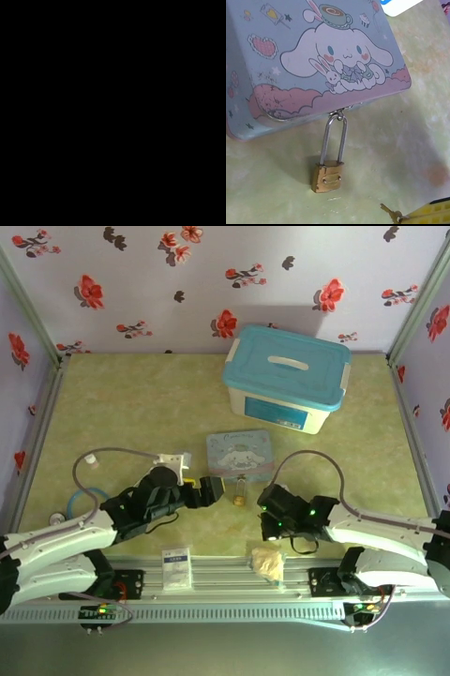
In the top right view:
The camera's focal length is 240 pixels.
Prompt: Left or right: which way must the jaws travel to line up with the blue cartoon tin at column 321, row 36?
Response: left

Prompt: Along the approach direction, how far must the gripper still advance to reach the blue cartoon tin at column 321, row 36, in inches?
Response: about 4.7in

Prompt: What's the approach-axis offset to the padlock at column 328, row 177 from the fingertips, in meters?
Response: about 0.085m

